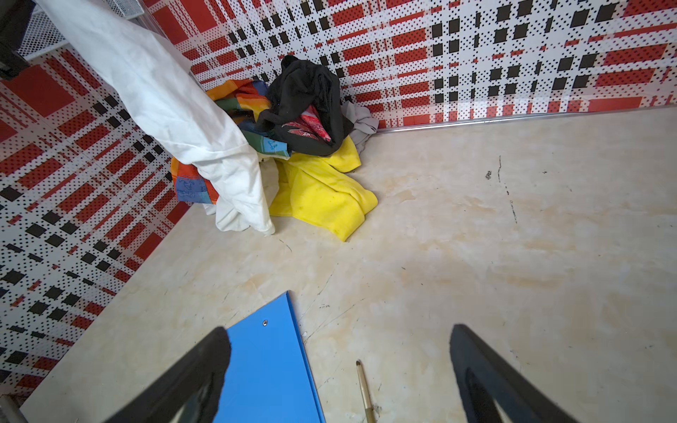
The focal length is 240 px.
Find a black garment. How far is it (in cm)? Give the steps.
Pixel: (306, 84)
Endpoints: (268, 88), (351, 129)
Span in the image = sqrt((351 - 268)^2 + (129 - 88)^2) = 93 px
Real span: about 18.6 cm
Distance = focal length * real span / span in the image = 240 * 18.6 / 93 = 48.0 cm
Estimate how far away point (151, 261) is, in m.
0.574
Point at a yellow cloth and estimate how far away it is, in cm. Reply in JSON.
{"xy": [321, 197], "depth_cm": 46.0}
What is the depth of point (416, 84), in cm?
55.2
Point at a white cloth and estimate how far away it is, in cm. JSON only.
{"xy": [135, 59], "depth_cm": 29.6}
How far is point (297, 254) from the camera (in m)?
0.440
